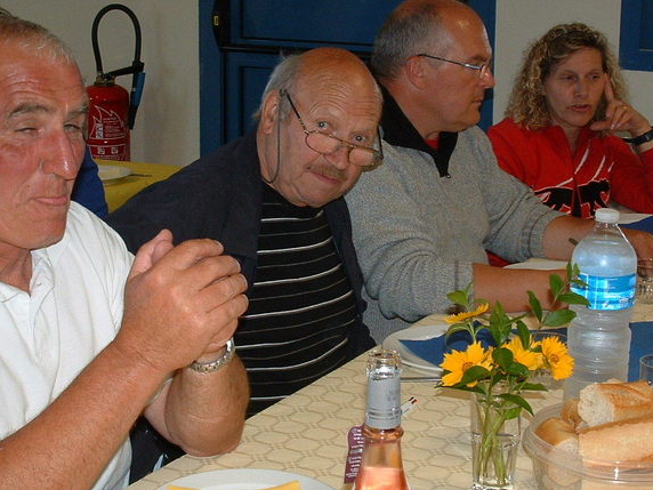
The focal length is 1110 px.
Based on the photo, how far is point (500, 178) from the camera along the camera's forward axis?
3125mm

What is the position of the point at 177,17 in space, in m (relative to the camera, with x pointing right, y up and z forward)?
(-0.75, 1.15, 5.56)

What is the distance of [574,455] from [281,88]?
3.85 ft

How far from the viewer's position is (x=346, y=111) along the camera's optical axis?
2284 mm

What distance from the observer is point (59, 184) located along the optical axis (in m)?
1.54

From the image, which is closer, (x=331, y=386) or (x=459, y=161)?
(x=331, y=386)

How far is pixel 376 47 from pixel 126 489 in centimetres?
173

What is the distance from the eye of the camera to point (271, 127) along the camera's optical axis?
2299 mm

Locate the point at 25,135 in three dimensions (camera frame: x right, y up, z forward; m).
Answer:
(-0.41, 0.15, 1.51)

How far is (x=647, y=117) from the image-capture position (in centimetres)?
450

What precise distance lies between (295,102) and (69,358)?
868mm

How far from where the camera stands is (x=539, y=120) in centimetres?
349

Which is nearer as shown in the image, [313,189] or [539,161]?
[313,189]

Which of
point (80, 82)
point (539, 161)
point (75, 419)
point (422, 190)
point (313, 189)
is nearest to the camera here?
point (75, 419)

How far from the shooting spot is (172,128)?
18.8 ft

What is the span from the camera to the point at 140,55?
568cm

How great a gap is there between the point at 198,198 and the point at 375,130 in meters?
0.42

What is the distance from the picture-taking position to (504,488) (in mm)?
1470

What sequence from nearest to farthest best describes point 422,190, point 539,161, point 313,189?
point 313,189 < point 422,190 < point 539,161

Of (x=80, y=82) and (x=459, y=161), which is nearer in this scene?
(x=80, y=82)

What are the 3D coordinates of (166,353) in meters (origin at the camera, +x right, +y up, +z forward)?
(-0.20, -0.14, 1.39)

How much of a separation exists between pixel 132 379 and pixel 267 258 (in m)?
0.92

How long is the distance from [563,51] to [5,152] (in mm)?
2421
